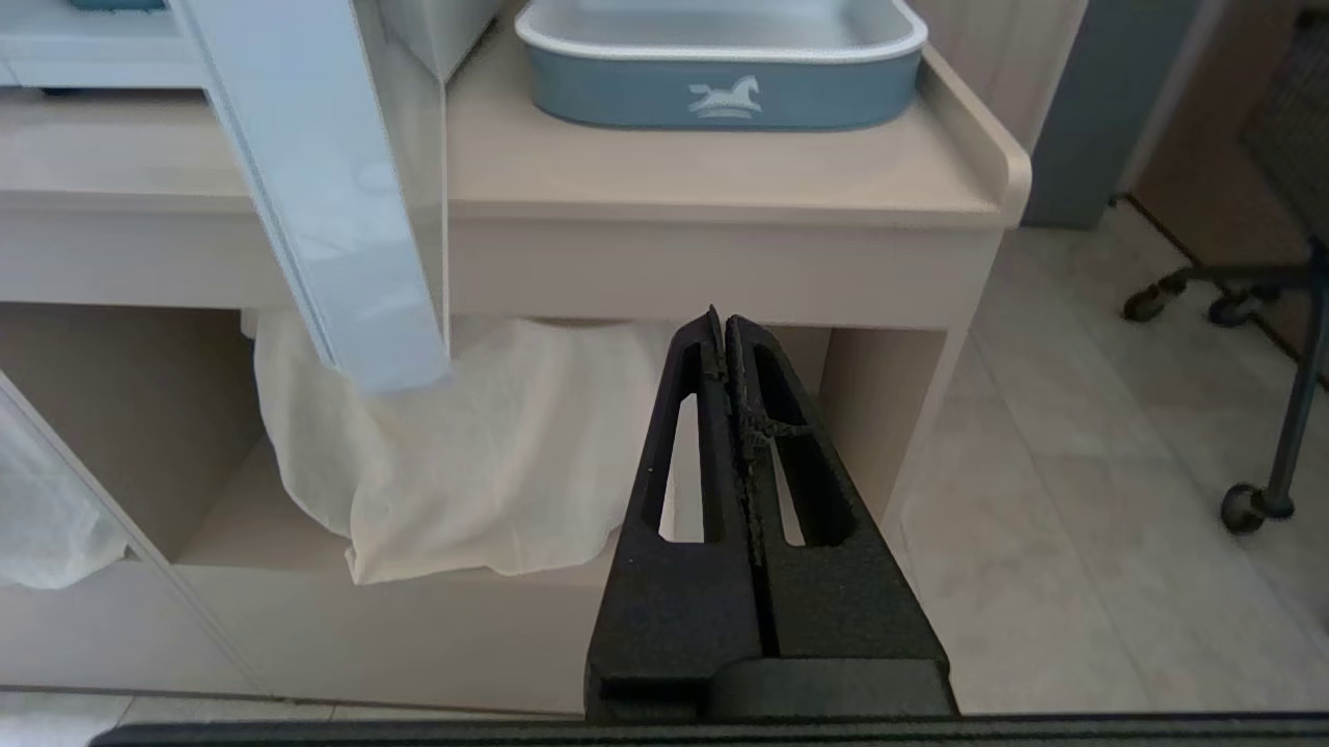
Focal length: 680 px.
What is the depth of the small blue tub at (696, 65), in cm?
53.6
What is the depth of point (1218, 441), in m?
1.45
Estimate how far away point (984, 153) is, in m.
0.46
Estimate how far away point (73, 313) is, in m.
0.66
